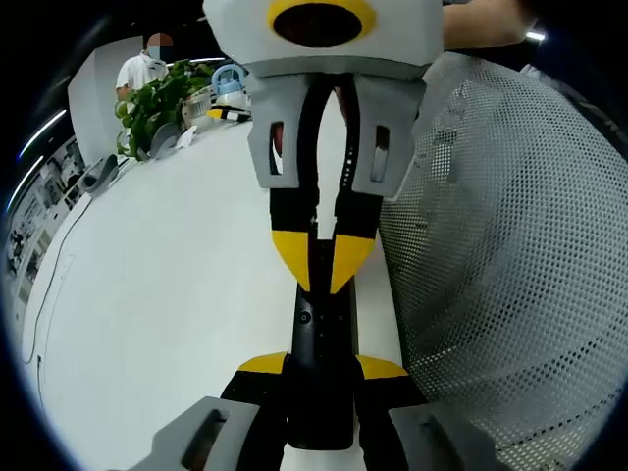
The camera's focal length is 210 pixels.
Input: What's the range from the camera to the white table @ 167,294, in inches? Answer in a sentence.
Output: The z-distance from the camera to the white table @ 167,294 is 5.8 inches.
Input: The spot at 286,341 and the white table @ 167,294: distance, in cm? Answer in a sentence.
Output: Going straight from the spot at 286,341 to the white table @ 167,294 covers 12.2 centimetres.
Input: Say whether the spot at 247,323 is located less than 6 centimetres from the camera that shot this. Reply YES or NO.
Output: NO
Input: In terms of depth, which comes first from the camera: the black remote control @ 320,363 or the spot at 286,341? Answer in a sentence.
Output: Between the black remote control @ 320,363 and the spot at 286,341, the one that comes first in depth is the black remote control @ 320,363.
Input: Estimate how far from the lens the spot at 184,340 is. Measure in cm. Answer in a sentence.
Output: In this image, the depth of the spot at 184,340 is roughly 12.4 centimetres.
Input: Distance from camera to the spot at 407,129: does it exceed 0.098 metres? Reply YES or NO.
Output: NO
